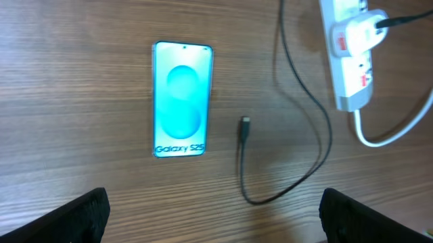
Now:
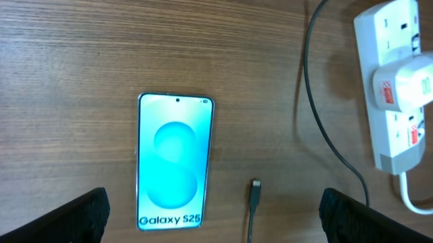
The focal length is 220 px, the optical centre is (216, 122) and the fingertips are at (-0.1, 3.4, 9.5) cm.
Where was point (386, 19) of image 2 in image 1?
out of view
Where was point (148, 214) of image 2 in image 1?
[162, 143]
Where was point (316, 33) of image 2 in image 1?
out of view
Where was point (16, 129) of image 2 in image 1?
[56, 70]
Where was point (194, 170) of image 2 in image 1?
[198, 107]
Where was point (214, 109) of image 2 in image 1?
[212, 56]
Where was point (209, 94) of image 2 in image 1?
[208, 44]
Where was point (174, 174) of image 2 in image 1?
[182, 110]
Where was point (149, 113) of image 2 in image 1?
[163, 58]
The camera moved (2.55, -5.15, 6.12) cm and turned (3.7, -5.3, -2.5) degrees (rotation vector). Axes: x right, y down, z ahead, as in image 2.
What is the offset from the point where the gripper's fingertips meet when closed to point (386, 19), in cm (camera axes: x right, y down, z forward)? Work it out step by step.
Same point in image 1: out of view, so can't triangulate
Depth ≈ 21.7 cm
Right of the camera ≈ 17.0 cm
Down from the camera ≈ -10.3 cm
Offset = (right, down, depth) - fingertips = (17.0, -10.3, 21.7) - (-0.1, 3.4, 9.5) = (17.1, -13.7, 12.2) cm
If I closed now, would that point be between the fingertips? no
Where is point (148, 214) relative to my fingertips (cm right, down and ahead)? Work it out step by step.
Same point in image 1: (162, 143)
Lens distortion: small
Corrected for the turn = (162, 143) rotated by (-3.7, 5.3, 2.5) degrees = (182, 155)
Disparity in y = 155 - 214 = -59 px
Pixels from centre = 155 - 122 = 33 px
Depth = (focal length · move down - pixels from centre · move ahead) / disparity = (220 · (-5.15) - 33 · 6.12) / (-59) = (-1133 - 201.96) / (-59) = -1334.96 / (-59) = 22.6 cm
Right of the camera = (x - centre x) · depth / focal length = (148 - 216) · 22.6 / 220 = -7.0 cm
Down from the camera = (y - centre y) · depth / focal length = (214 - 122) · 22.6 / 220 = 9.5 cm
Offset = (right, down, depth) - fingertips = (-7.0, 9.5, 22.6) - (-0.1, 3.4, 9.5) = (-6.9, 6.1, 13.1) cm
If I closed now, would that point be between the fingertips? no
